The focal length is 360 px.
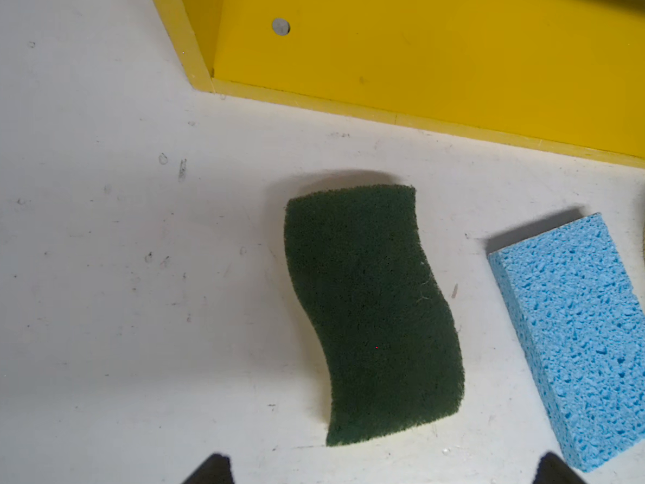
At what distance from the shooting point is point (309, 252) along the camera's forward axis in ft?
0.585

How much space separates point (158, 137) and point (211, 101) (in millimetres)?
33

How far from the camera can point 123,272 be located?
194 mm

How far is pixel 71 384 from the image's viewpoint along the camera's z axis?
18.3 centimetres

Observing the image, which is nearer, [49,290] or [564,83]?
[49,290]

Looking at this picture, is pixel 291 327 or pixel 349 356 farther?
pixel 291 327

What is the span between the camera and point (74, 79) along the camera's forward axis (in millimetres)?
213

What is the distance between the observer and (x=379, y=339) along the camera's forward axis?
168 millimetres

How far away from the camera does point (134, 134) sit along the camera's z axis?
0.209 meters

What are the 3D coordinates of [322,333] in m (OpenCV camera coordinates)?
(0.001, 0.040, 0.170)

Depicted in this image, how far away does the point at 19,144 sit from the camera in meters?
0.205

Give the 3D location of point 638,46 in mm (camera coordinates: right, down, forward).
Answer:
(220, -128, 229)

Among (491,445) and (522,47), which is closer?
(491,445)

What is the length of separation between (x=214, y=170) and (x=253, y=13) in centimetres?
8.4

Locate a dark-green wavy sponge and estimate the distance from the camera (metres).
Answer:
(372, 310), 0.171 metres

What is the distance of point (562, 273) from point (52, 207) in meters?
0.265

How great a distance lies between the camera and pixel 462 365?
172 mm

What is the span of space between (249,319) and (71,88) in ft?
0.465
